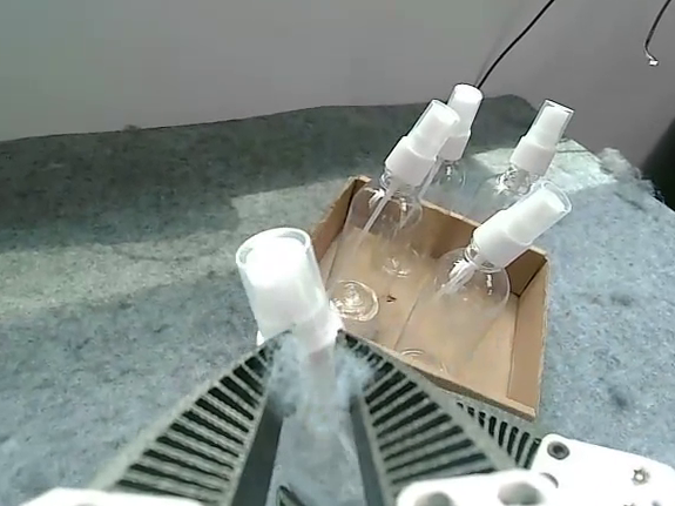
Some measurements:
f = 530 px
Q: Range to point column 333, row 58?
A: approximately 54.5cm
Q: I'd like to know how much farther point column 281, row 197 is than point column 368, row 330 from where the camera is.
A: approximately 7.6cm
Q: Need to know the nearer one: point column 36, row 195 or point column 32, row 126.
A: point column 36, row 195
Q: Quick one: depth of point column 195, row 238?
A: approximately 35.6cm
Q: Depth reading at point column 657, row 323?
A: approximately 39.3cm
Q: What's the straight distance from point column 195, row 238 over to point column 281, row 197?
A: approximately 7.9cm
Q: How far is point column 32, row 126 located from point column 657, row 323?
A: approximately 50.3cm
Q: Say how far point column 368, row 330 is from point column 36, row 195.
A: approximately 23.8cm
